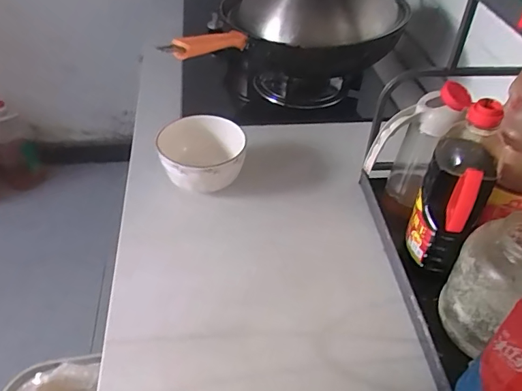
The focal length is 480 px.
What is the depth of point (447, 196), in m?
0.534
